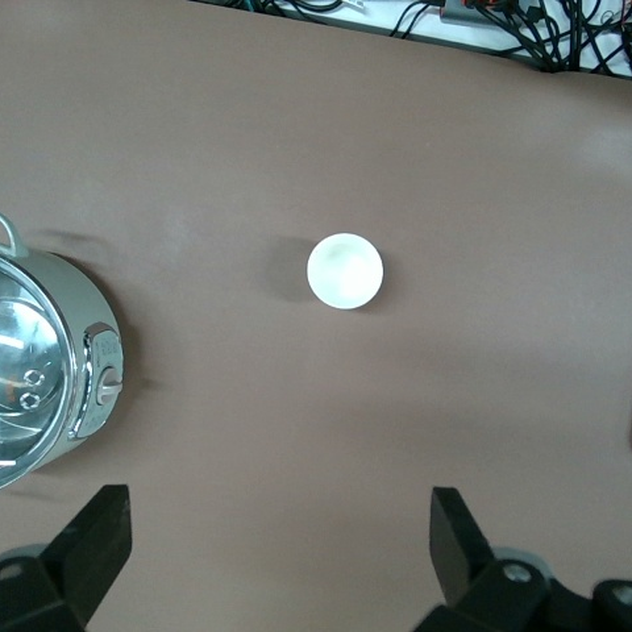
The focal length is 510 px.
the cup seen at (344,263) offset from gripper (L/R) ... Right 1.7 inches
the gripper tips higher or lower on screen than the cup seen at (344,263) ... Lower
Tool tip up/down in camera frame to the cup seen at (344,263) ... Up
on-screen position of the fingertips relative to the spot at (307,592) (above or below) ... Above
